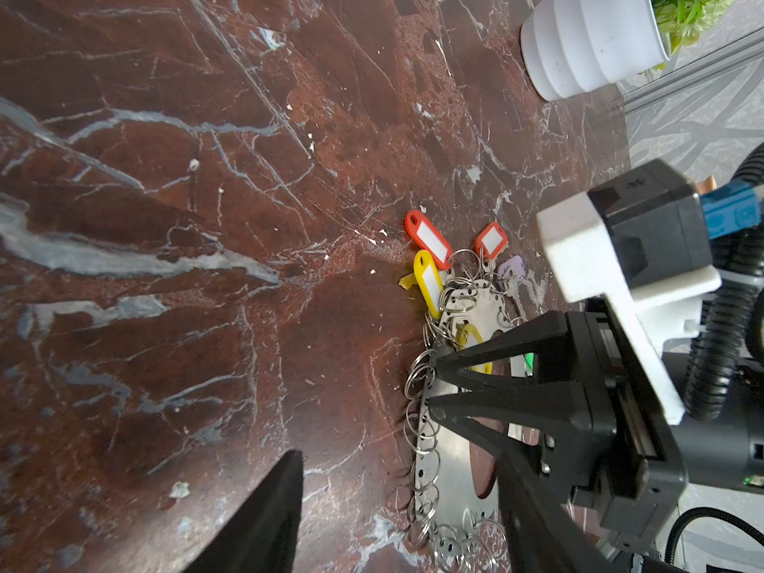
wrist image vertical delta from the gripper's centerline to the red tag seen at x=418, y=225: Up by 2.5 centimeters.
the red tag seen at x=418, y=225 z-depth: 21.4 centimeters.
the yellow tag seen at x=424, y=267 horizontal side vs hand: Right.
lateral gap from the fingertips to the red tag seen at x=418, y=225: Right by 1.5 centimeters.
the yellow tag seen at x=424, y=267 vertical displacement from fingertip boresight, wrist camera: Up by 0.5 centimeters.
